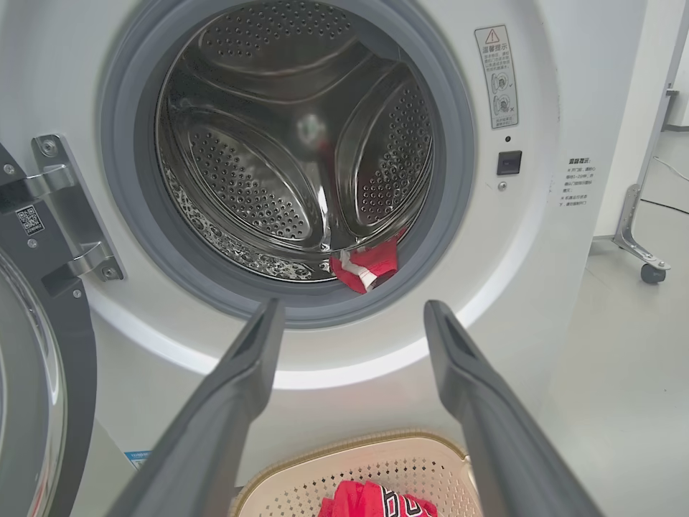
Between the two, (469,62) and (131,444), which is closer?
(469,62)

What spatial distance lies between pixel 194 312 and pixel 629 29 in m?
0.432

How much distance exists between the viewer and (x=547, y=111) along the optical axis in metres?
0.263

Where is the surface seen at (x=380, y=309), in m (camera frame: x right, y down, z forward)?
(0.036, 0.052, 0.347)

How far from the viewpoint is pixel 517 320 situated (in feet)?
1.180

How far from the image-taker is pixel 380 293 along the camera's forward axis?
345 mm

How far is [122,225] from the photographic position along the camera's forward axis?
0.324m

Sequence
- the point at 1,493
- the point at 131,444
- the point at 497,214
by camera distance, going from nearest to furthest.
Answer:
the point at 1,493, the point at 497,214, the point at 131,444

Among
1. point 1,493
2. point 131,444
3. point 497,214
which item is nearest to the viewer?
point 1,493

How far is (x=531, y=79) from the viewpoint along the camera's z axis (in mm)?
254

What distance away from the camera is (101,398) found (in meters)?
0.389

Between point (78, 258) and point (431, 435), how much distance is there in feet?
1.370

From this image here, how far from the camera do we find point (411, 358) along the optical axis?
378mm

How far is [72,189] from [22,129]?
0.178ft

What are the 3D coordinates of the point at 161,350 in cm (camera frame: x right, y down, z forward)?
(-18.5, 9.3, 35.7)

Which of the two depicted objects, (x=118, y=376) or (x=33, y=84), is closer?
(x=33, y=84)

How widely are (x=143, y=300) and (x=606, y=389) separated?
0.811 metres

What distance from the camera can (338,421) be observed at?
15.51 inches

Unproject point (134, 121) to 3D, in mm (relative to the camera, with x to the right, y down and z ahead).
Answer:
(-170, -111, 293)

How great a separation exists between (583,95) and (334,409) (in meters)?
0.374

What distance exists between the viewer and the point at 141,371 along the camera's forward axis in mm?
365

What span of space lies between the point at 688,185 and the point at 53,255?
2140 millimetres

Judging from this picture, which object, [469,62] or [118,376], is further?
[118,376]
